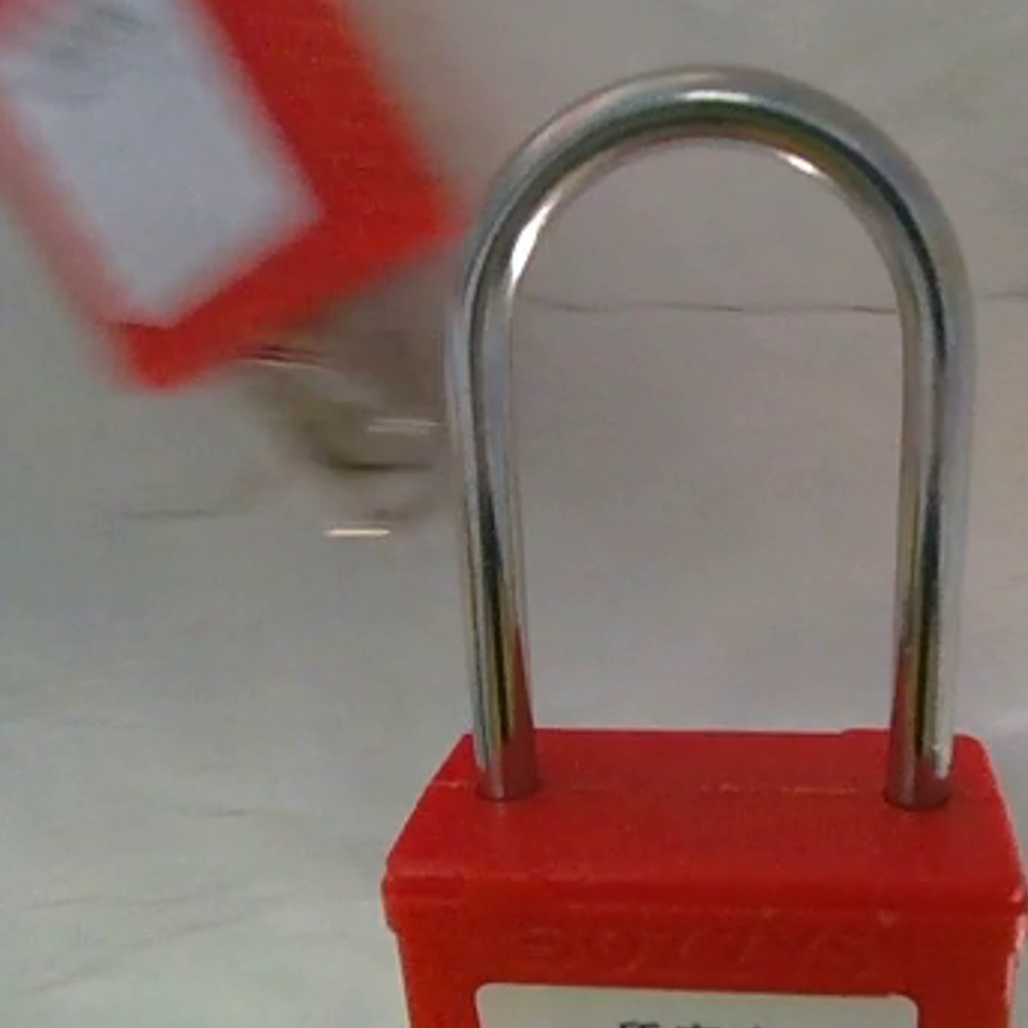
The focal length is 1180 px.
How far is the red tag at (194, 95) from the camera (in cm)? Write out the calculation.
Actual size ≈ 4.1 cm
Edges: (13, 197), (343, 13)
Size in the image = √((343 - 13)² + (197 - 13)²) = 378 px
Depth = focal length × actual size / size in the image = 1180 × 4.1 / 378 = 12.8 cm
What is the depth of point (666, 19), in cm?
11.8
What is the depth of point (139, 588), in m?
0.175
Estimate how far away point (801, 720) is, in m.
0.151
